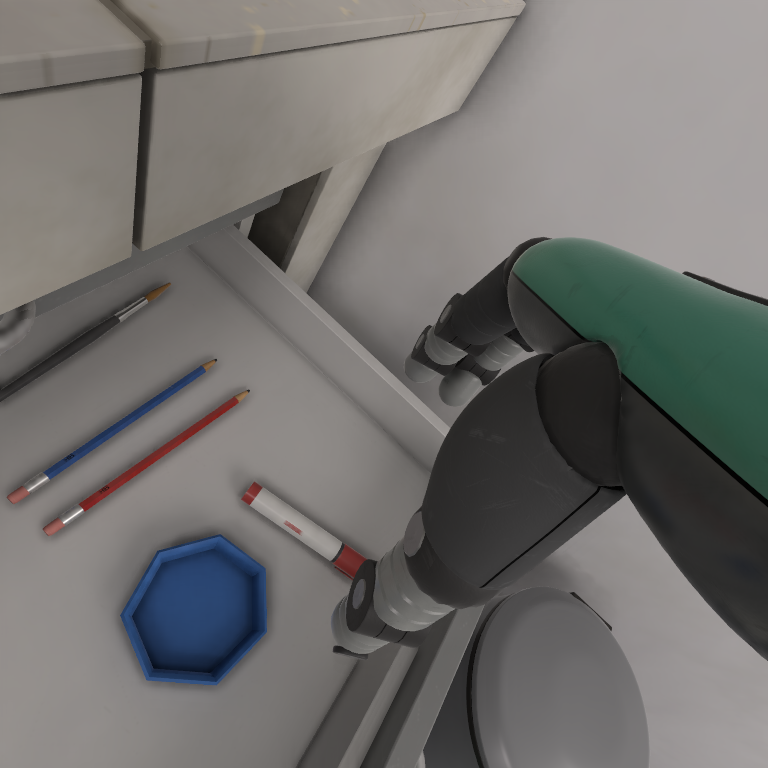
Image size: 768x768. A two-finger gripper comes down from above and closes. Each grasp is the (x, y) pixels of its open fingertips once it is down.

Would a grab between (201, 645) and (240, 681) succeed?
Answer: Yes

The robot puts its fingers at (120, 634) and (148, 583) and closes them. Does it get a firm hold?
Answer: No

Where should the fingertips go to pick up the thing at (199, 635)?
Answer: [[188, 698], [265, 565]]

